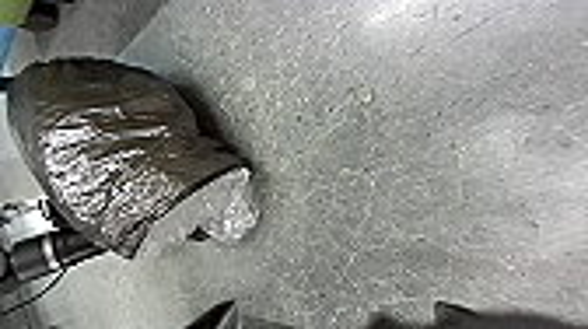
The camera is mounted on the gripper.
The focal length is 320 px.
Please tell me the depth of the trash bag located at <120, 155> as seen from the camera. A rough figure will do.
0.36 m
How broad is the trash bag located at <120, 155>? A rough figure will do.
0.19 m
